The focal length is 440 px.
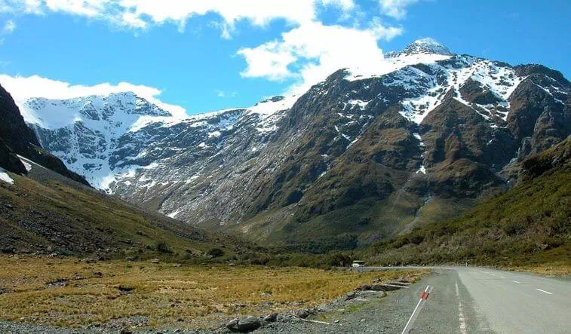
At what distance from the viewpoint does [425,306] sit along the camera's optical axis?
21734 millimetres

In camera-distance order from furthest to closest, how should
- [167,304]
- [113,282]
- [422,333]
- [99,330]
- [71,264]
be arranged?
[71,264] → [113,282] → [167,304] → [99,330] → [422,333]

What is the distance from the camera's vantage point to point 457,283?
112ft

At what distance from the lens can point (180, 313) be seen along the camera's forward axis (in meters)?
25.6

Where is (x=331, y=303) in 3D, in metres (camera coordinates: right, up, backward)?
(2.73, -8.09, -25.86)

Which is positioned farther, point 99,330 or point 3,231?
point 3,231

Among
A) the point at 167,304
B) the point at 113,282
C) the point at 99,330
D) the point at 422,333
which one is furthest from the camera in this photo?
the point at 113,282

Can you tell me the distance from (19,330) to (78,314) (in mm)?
4616

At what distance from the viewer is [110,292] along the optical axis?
37.4m

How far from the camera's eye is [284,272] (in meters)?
73.7

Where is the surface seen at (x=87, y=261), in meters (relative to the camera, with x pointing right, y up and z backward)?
(-35.17, -16.91, -77.69)

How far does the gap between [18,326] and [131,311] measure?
6266 millimetres

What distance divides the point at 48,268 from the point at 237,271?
2885cm

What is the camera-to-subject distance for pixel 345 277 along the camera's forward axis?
49.7 metres

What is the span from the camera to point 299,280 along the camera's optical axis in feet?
160

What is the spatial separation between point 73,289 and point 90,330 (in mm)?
19752

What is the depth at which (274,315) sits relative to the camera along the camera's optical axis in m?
20.7

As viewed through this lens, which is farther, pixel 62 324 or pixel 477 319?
pixel 62 324

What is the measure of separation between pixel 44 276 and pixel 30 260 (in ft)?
66.8

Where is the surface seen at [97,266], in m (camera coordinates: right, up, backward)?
(-30.09, -15.95, -69.94)

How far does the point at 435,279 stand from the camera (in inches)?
1603

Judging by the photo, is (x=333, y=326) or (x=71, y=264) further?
(x=71, y=264)

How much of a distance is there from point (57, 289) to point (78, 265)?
34.1m
